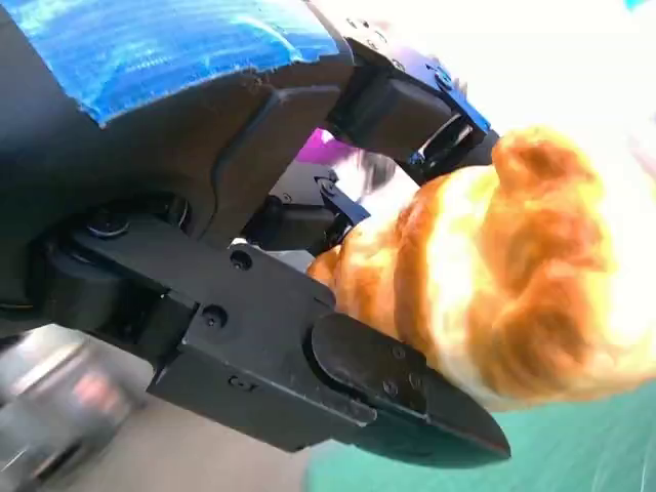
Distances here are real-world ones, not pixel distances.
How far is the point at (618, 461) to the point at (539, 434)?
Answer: 51 millimetres
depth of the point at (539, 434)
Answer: 283 millimetres
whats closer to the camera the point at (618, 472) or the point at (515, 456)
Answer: The point at (618, 472)
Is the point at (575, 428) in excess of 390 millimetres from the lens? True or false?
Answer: False
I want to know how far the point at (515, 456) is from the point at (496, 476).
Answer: 19 millimetres
